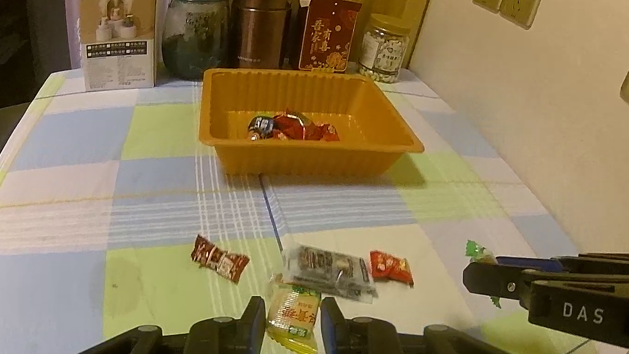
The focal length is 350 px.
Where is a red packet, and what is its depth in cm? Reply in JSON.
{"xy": [391, 268], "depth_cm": 32.3}
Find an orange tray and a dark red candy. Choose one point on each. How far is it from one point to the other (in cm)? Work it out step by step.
Orange tray: at (396, 122), depth ≈ 44.8 cm
Dark red candy: at (220, 262), depth ≈ 31.2 cm
Offset in the image plane ≈ 27.0 cm
Depth offset = 44.8 - 31.2 = 13.6 cm
Distance = √(offset in the image plane² + depth offset²) = √(27.0² + 13.6²) = 30.2 cm
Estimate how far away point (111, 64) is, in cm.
48.6
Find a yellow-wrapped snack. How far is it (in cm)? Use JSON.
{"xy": [292, 321], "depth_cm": 14.9}
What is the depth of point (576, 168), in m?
0.41
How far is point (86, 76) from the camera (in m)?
0.48
